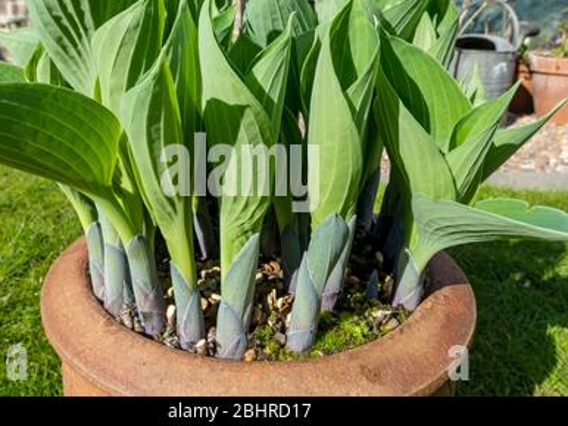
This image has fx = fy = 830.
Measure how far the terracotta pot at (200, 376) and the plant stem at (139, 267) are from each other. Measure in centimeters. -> About 11.8 cm apart.
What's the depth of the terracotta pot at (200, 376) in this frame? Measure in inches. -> It's 26.6 in away.
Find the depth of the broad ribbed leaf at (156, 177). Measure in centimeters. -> Estimated at 65.6 cm.
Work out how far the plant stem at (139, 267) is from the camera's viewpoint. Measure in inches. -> About 29.0 in.
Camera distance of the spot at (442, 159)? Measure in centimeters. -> 65.8 cm.
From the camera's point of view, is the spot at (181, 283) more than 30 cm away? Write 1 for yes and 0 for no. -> 1
